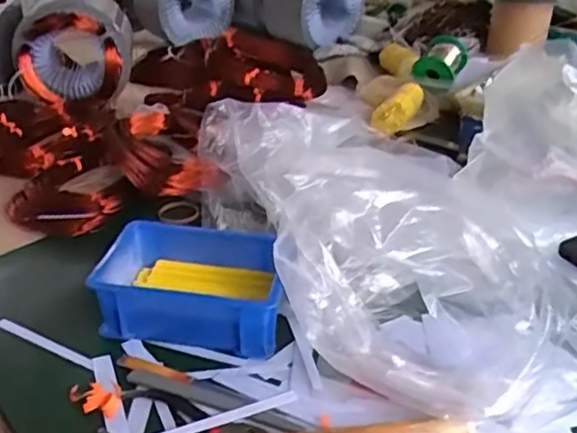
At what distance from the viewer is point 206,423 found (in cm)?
42.7

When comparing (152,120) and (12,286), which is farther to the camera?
(152,120)

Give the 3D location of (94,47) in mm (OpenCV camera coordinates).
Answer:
(-434, -378, 1431)

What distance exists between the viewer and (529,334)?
0.384 metres

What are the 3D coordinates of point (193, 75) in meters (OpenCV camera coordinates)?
(-0.158, -0.235, 1.070)

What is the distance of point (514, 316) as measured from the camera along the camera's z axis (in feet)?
1.288

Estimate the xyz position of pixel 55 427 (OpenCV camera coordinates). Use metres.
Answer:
(-0.160, 0.145, 0.439)

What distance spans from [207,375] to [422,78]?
0.605m

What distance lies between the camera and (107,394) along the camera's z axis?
455 mm

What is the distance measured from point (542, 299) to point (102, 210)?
1.433ft

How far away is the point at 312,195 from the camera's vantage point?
17.61 inches

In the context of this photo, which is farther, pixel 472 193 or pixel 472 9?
pixel 472 9

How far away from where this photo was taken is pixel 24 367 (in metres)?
0.487

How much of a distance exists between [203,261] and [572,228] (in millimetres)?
346

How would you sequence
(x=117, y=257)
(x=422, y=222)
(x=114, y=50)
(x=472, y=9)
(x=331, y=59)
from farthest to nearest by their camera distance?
(x=331, y=59) > (x=472, y=9) > (x=114, y=50) > (x=117, y=257) > (x=422, y=222)

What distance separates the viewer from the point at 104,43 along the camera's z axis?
36.47 inches

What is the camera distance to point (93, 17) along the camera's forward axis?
0.907 metres

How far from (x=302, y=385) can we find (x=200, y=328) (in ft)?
0.299

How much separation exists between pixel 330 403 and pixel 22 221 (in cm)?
38.5

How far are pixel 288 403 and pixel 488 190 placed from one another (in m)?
0.277

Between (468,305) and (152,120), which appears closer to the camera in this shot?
(468,305)

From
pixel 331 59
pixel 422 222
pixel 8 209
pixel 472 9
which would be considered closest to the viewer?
pixel 422 222

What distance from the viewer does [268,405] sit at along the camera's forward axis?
0.448m
